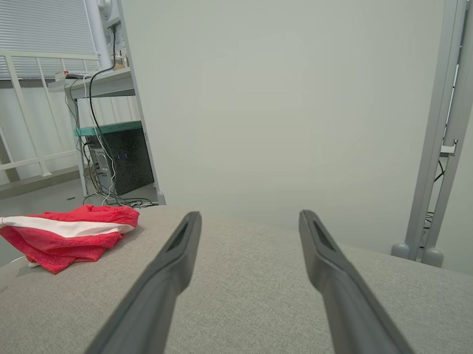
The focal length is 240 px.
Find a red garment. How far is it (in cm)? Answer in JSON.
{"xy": [60, 239], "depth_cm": 37.1}
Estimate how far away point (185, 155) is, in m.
0.95
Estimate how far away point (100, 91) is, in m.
1.16
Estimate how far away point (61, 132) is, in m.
2.00
